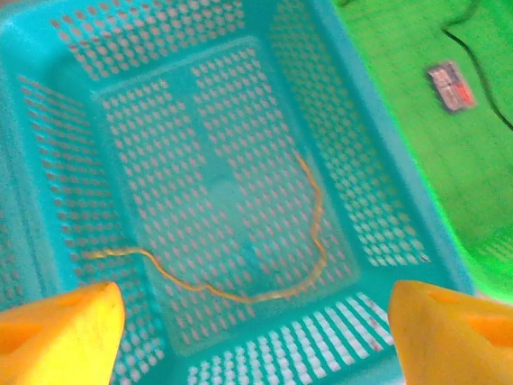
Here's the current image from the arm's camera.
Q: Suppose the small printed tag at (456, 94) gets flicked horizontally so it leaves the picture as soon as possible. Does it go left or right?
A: right
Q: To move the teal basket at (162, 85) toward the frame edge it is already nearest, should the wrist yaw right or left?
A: right
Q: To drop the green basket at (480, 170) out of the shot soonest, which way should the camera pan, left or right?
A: left
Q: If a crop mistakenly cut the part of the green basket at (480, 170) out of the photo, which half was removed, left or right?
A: right
